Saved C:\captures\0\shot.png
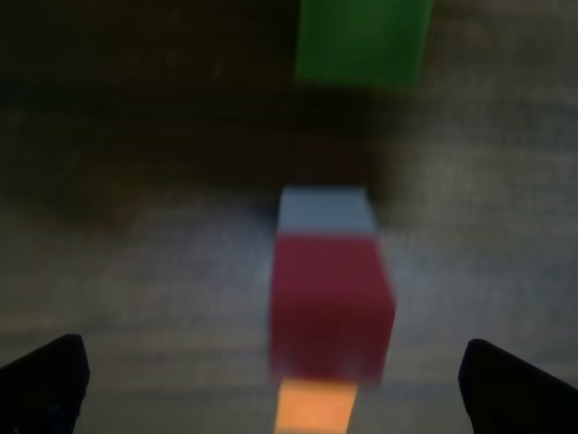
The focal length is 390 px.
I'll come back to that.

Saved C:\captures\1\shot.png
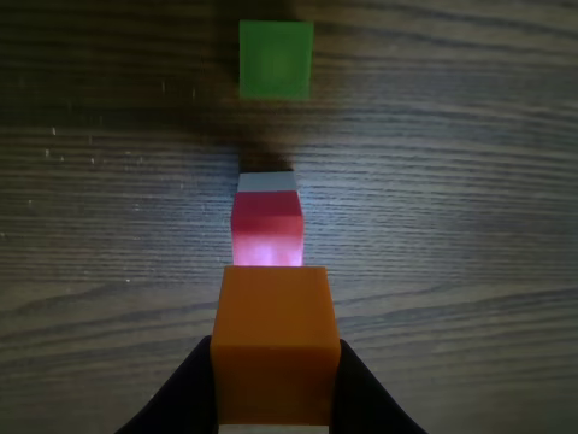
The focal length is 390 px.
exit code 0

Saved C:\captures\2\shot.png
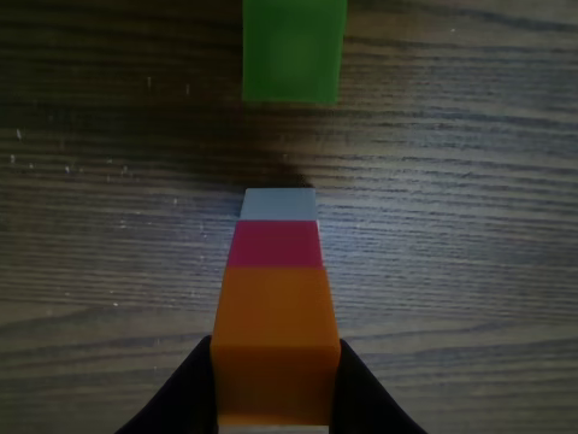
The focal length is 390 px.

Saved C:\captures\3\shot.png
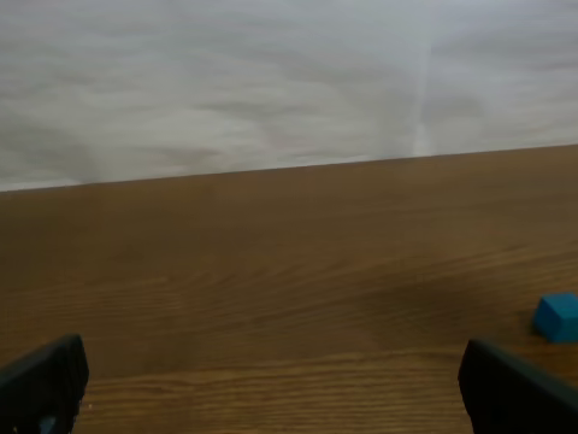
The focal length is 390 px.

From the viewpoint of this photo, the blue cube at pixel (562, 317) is 12 in away.
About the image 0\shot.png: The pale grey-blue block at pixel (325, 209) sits 4 in from the camera.
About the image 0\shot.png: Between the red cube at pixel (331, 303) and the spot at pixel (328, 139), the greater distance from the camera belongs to the spot at pixel (328, 139).
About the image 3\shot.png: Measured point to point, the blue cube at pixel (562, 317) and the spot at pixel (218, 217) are 15 in apart.
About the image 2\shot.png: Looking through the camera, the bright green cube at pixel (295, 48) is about 4 in away.
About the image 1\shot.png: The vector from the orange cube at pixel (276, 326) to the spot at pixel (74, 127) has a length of 5 in.
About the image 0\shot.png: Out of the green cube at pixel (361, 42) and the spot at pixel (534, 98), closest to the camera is the green cube at pixel (361, 42).
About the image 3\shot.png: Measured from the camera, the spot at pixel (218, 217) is 20 in away.
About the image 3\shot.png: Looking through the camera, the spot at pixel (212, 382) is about 11 in away.
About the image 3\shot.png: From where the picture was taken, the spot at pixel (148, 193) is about 23 in away.
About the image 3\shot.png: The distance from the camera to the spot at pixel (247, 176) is 24 in.
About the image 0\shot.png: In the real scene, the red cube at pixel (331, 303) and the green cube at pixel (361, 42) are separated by 2 in, point to point.
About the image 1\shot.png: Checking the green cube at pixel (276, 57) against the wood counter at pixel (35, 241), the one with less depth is the green cube.
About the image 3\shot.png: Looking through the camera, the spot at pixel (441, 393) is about 11 in away.
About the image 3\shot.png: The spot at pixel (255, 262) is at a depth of 16 in.
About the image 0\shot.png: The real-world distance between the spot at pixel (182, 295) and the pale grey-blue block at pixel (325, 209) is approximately 3 in.
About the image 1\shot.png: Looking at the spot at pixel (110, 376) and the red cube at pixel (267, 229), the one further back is the spot at pixel (110, 376).
